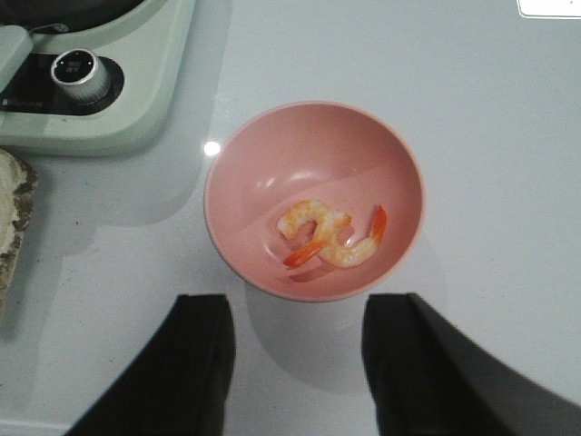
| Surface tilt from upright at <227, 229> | 21° |
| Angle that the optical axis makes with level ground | 67° |
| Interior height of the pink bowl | 0.048 meters |
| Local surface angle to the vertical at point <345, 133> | 27° |
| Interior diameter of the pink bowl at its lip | 0.126 meters |
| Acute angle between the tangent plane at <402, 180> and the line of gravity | 24° |
